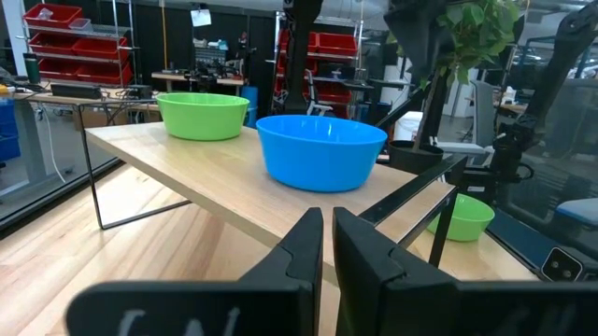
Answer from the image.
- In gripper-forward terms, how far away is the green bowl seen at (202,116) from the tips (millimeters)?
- Estimated 265 millimetres.
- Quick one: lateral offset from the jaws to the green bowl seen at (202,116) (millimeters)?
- Approximately 130 millimetres left.
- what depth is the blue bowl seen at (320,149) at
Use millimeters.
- Around 229 millimetres.
